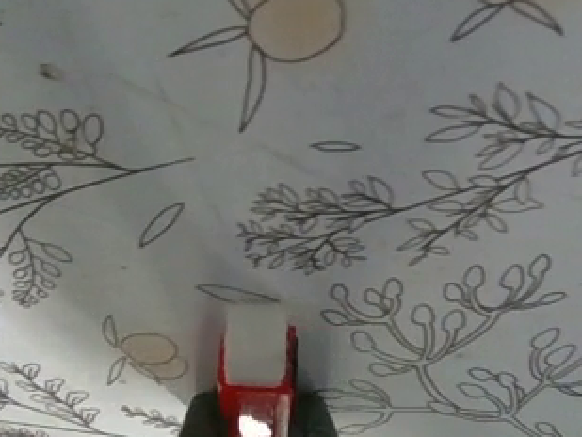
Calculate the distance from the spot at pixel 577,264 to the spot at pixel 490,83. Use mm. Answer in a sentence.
Going straight from the spot at pixel 577,264 to the spot at pixel 490,83 covers 35 millimetres.
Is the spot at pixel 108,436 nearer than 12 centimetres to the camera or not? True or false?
False
